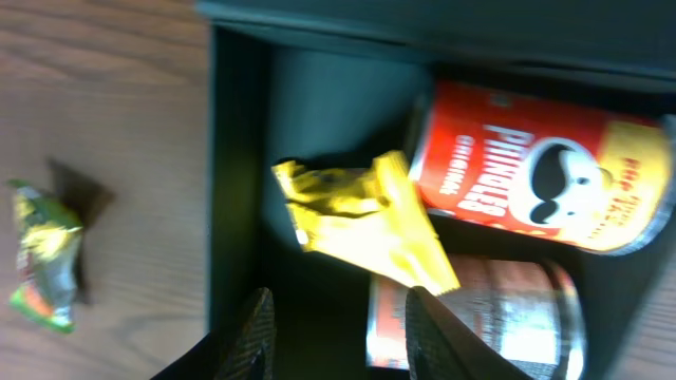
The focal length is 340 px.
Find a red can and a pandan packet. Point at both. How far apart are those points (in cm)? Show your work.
Red can: at (541, 168), depth ≈ 14.0 cm
Pandan packet: at (48, 223), depth ≈ 23.1 cm
Offset across the image ≈ 28.3 cm
Depth offset = 23.1 - 14.0 = 9.1 cm
Straight-line distance = sqrt(offset across the image^2 + depth offset^2) = sqrt(28.3^2 + 9.1^2) = 29.7 cm
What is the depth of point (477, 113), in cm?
14.2
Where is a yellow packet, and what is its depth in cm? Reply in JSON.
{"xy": [362, 223], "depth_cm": 15.3}
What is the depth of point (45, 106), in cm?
24.1
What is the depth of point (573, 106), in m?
0.147
